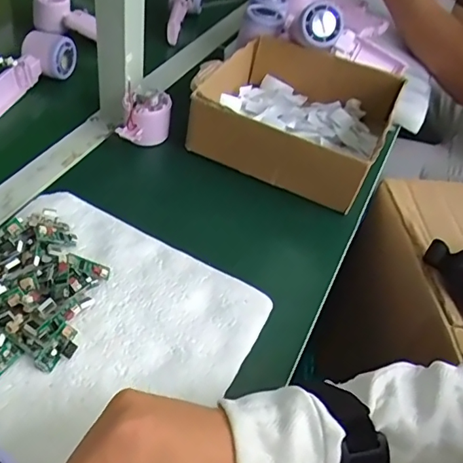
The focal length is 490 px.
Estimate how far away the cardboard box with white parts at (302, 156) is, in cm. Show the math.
Endpoints: (202, 82), (379, 154)
True size ≈ 23.3 cm
Apparent size = √((379 − 202)² + (154 − 82)²) = 191 px
Depth = focal length × true size / apparent size = 490 × 23.3 / 191 = 59.8 cm
